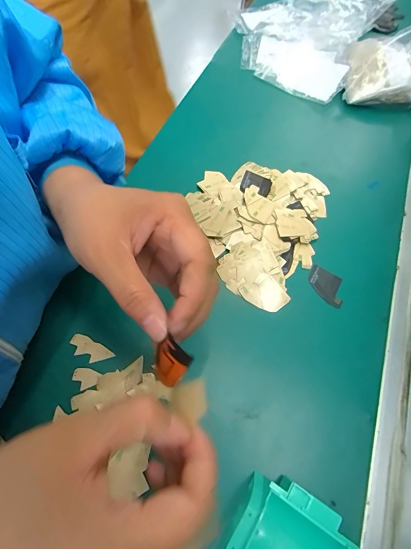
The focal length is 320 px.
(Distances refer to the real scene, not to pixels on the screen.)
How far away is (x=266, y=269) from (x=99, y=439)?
209mm

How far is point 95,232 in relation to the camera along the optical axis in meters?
0.191

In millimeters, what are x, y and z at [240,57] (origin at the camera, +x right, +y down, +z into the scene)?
(52, -323, 479)

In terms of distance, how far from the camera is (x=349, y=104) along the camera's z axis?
424mm

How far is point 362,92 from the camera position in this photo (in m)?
0.419

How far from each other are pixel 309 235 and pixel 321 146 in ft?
0.514

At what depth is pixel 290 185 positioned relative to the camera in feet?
1.164

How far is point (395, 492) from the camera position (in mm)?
231

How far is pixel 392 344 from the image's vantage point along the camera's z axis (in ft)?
0.936

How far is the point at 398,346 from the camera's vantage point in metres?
0.286

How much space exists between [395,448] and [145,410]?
20.6cm

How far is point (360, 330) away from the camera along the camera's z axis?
0.287 m

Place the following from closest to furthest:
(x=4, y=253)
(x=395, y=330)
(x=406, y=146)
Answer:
1. (x=4, y=253)
2. (x=395, y=330)
3. (x=406, y=146)

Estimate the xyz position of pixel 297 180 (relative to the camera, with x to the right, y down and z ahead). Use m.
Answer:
(0.104, -0.107, 0.364)

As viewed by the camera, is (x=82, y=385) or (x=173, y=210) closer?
(x=173, y=210)

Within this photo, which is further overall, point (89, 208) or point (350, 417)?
point (350, 417)

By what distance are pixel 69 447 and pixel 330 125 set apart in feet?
1.481

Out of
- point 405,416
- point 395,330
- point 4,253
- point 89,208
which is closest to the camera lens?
point 4,253

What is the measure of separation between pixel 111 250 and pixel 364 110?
1.332 ft

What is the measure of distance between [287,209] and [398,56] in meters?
0.298

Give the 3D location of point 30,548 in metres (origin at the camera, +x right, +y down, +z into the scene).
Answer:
(-0.065, 0.101, 0.119)

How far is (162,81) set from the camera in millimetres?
936

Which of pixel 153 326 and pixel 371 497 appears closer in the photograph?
pixel 153 326
